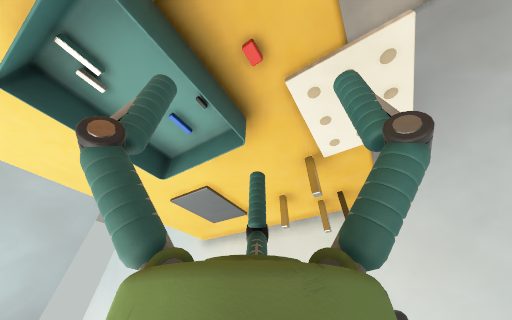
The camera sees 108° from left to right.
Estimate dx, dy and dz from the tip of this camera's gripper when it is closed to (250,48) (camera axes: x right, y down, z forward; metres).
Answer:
(-0.005, -0.090, 0.066)

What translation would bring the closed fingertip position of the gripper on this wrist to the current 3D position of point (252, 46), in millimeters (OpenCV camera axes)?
(-3, -91, 64)

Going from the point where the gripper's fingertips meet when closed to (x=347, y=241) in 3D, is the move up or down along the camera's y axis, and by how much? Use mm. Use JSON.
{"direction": "down", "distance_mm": 48}

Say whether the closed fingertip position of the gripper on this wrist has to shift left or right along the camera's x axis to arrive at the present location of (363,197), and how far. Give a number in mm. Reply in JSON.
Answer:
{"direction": "right", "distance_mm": 35}

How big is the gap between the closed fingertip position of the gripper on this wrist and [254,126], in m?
0.16

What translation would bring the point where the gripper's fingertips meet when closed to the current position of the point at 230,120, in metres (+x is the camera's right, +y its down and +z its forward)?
(-0.030, -0.022, 0.096)

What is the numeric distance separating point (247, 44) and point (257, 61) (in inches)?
0.75

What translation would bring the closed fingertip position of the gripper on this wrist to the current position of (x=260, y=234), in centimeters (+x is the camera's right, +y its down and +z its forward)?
(0.3, 7.7, 0.6)

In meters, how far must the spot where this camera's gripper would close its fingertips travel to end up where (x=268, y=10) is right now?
0.13

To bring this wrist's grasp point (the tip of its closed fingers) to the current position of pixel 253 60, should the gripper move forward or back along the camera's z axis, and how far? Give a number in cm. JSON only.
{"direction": "forward", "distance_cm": 7.4}

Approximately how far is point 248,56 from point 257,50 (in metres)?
0.01

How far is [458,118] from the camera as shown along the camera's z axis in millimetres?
479

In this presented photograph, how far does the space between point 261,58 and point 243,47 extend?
0.02 m

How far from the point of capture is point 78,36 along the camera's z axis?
0.638 feet

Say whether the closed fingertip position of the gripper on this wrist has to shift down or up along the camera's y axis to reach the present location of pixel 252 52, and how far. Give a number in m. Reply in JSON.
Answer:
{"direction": "up", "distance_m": 0.087}

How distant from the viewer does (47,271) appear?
1.51 metres

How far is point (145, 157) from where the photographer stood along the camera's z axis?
0.30 meters

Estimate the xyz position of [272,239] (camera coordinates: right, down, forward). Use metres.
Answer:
(0.049, 0.237, 0.563)

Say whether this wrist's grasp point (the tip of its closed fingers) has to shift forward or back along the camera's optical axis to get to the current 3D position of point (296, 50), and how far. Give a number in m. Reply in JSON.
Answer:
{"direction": "forward", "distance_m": 0.078}

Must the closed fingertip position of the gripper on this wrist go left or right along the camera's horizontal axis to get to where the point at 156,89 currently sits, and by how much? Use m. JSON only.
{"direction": "left", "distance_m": 0.048}
